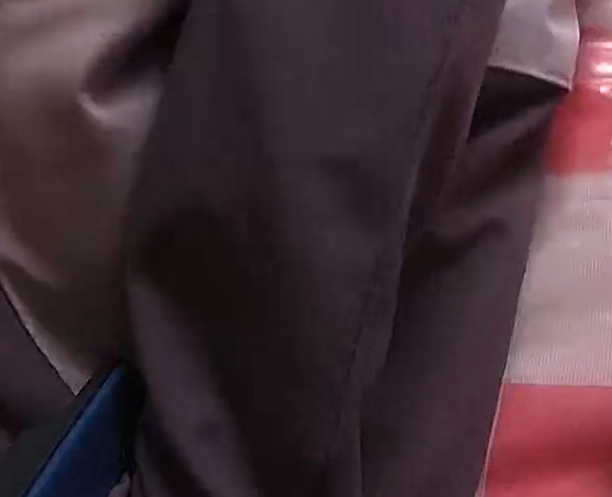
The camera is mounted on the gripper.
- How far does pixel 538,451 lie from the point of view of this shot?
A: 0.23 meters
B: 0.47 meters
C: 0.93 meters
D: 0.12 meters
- D
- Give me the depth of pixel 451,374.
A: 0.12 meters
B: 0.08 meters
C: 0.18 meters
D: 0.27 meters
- A
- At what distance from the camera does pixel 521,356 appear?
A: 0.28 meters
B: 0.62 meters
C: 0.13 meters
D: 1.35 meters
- C
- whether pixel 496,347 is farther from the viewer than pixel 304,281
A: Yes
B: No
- A
